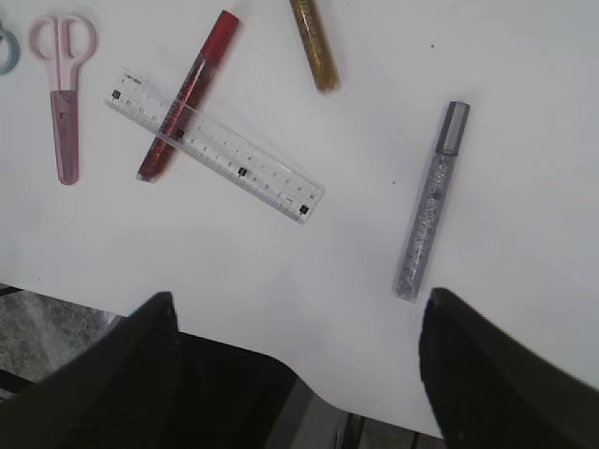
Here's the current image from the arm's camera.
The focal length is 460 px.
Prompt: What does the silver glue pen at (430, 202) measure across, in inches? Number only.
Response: 0.6

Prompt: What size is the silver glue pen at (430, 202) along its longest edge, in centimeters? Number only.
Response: 12.7

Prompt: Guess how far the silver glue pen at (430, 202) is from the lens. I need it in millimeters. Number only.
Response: 288

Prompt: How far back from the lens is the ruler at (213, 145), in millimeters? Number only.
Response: 315

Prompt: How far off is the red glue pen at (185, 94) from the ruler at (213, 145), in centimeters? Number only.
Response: 3.9

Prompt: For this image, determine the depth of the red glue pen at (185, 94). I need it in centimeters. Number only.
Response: 31.2

